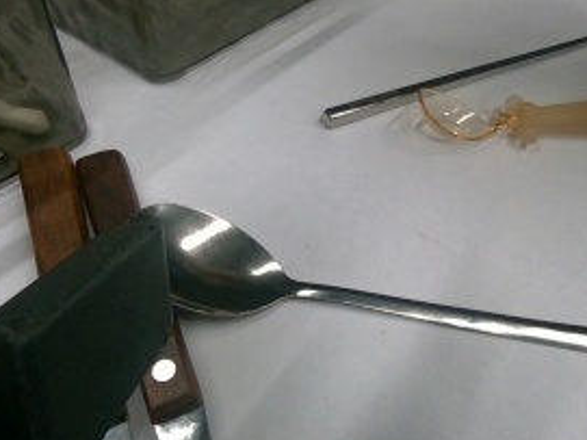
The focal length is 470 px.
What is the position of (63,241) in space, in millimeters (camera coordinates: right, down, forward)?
(-69, 6, 150)

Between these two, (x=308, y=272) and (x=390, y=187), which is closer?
(x=308, y=272)

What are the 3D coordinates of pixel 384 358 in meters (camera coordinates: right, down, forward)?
(0.028, 0.042, 0.142)

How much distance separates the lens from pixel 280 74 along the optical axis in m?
0.227

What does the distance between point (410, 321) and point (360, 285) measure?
20 millimetres

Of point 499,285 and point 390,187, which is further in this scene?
point 390,187

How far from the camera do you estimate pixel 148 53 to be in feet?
0.679

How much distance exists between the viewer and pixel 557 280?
0.160 m

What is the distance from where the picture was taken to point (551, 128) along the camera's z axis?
0.206 m

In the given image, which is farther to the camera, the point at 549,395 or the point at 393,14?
the point at 393,14

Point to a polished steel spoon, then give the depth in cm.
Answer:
[319, 293], 15.4 cm

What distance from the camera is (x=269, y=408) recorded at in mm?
132

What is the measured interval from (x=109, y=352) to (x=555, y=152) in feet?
0.664

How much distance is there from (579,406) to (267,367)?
94 mm

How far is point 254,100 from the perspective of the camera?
0.214 meters

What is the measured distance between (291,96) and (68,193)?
0.339ft

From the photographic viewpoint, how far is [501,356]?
0.143 meters

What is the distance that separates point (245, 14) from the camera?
232mm
